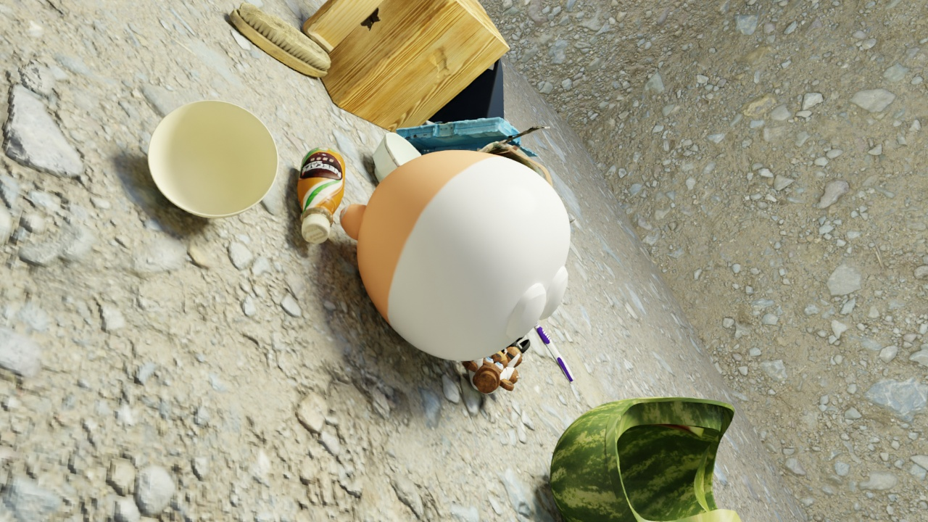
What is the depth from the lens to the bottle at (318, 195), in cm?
84.1
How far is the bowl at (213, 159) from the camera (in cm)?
67.2
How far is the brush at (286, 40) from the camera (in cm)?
107.4
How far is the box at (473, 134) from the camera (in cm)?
128.5
